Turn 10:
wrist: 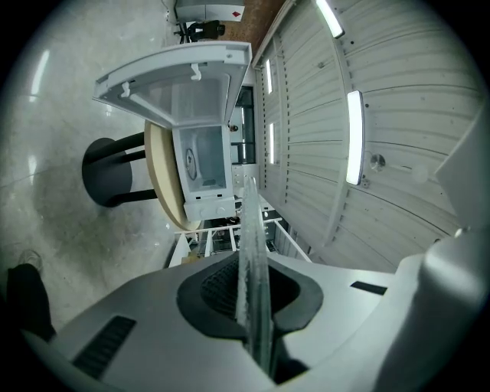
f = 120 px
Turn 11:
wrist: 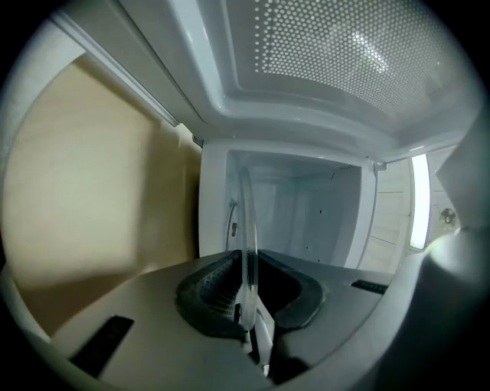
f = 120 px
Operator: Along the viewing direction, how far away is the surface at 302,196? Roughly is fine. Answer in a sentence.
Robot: The estimated depth of the surface at 302,196 from the camera is 0.3 m.
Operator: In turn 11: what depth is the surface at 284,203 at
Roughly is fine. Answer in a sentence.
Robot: The distance between the lens and the surface at 284,203 is 0.4 m.
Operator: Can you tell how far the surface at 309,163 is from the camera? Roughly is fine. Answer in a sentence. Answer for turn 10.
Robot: Judging by eye, the surface at 309,163 is 2.6 m from the camera.
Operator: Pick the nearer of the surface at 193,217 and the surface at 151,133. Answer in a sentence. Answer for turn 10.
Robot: Comparing the surface at 193,217 with the surface at 151,133, the nearer to the camera is the surface at 151,133.
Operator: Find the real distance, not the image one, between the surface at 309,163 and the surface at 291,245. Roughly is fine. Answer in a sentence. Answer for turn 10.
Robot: Measured in 3D, the distance from the surface at 309,163 to the surface at 291,245 is 2.0 m.
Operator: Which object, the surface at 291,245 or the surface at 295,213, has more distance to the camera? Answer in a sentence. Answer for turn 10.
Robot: Looking at the surface at 291,245 and the surface at 295,213, the one further back is the surface at 295,213.
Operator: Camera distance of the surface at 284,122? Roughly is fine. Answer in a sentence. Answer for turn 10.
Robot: The distance between the lens and the surface at 284,122 is 3.1 m.
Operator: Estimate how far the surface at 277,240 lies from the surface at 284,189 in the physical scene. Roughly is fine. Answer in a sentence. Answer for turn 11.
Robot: The surface at 277,240 lies at a distance from the surface at 284,189 of about 0.2 m.
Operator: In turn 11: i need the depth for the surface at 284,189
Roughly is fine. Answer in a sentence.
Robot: The surface at 284,189 has a depth from the camera of 0.4 m.
